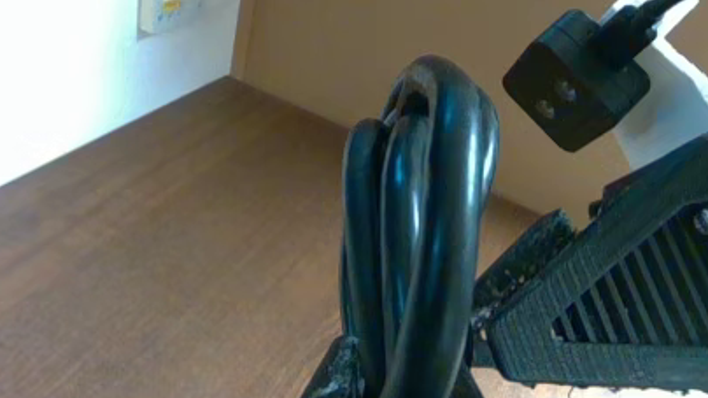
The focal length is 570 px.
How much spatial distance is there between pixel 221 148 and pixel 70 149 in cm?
19.3

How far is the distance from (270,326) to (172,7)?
18.47 inches

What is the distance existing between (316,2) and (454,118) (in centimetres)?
89.1

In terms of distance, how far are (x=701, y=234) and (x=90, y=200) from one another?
2.268 ft

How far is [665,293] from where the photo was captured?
0.445 ft

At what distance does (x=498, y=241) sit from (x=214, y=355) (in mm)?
438

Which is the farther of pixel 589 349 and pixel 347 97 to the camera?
pixel 347 97

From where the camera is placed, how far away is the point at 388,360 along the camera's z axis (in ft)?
0.271

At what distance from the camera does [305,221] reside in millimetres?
763

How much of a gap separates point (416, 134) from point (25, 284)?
60.6cm

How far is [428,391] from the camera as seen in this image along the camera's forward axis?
0.069 meters

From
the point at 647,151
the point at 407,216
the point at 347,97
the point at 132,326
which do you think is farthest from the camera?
the point at 347,97

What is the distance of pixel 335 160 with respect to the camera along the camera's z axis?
2.949 ft

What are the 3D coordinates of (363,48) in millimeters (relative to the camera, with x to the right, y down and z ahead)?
(17, -243, 909)

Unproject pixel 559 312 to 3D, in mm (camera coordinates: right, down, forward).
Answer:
(51, 28, 138)

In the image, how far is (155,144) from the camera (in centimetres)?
82.1

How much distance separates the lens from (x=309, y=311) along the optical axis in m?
0.643

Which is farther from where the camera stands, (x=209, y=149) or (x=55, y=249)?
(x=209, y=149)

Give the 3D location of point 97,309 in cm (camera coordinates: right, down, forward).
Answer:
(-24.8, 10.7, 58.4)

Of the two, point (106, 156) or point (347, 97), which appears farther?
point (347, 97)

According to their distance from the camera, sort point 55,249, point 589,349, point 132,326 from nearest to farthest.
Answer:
1. point 589,349
2. point 132,326
3. point 55,249

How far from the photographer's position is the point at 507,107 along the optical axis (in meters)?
0.853

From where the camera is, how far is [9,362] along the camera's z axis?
52.3cm
